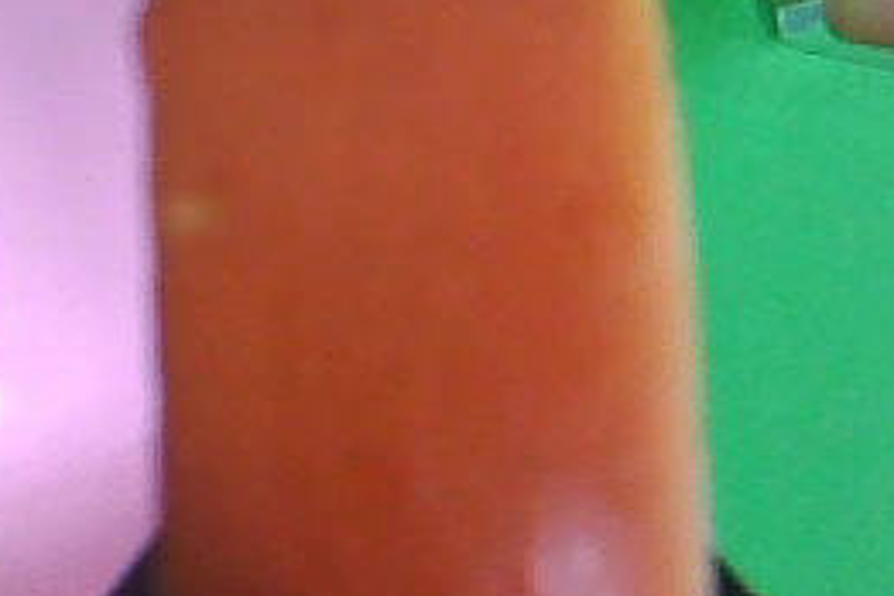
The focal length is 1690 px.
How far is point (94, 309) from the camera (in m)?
0.243
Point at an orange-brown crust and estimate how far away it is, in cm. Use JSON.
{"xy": [423, 392], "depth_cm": 6.0}
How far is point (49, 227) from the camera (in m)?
0.239
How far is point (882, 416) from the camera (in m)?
0.393
